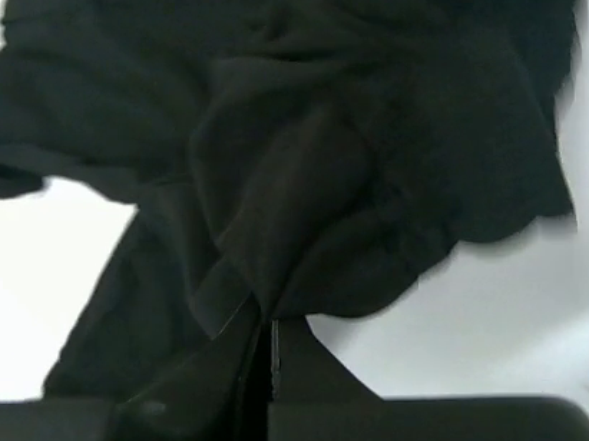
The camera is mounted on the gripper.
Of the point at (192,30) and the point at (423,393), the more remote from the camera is the point at (192,30).
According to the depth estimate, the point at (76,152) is 47.2 centimetres from the camera.
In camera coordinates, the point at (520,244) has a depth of 26.6 centimetres.
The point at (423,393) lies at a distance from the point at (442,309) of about 5.1 centimetres.
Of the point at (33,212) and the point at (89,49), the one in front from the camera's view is the point at (89,49).
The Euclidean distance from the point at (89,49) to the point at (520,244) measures 35.0 centimetres.
